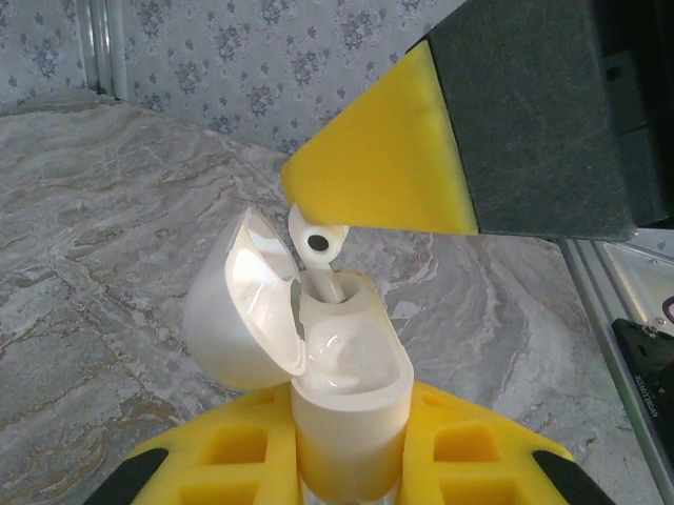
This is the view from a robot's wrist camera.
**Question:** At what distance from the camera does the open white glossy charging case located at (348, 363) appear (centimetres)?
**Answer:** About 7.3 cm.

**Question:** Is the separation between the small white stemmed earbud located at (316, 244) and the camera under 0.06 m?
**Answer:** No

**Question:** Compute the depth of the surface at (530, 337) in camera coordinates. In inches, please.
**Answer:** Maybe 15.5 in.

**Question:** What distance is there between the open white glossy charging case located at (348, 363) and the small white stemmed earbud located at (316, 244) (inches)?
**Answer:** roughly 1.3 in

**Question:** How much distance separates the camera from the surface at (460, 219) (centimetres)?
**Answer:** I'd say 7.5 cm.

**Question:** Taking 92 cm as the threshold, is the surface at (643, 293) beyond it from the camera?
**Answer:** No

